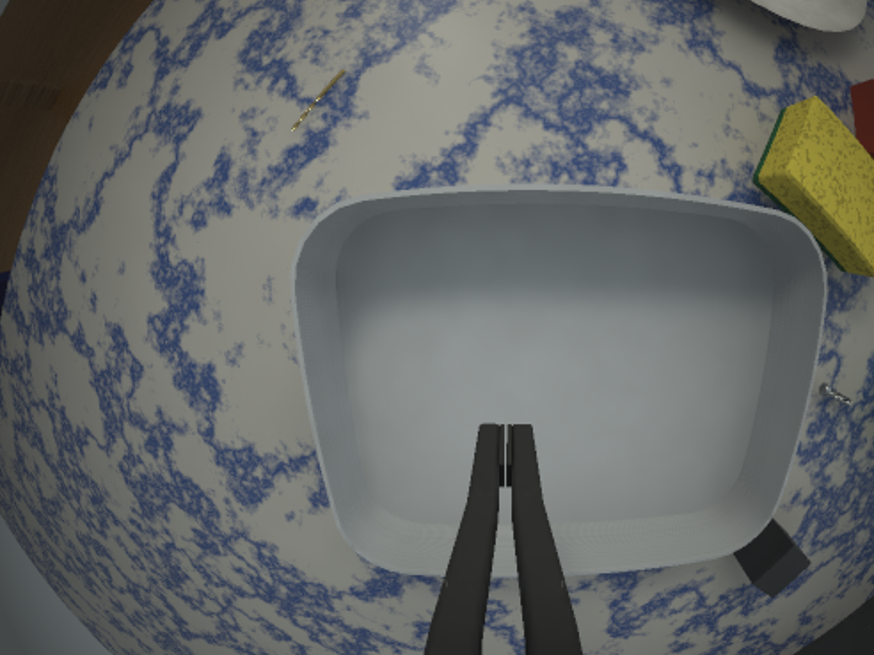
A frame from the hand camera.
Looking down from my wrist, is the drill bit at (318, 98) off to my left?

yes

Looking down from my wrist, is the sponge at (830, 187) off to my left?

no

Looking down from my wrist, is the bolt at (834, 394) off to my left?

no

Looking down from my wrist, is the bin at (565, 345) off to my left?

no

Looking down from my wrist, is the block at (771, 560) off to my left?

no

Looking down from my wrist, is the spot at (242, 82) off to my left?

yes

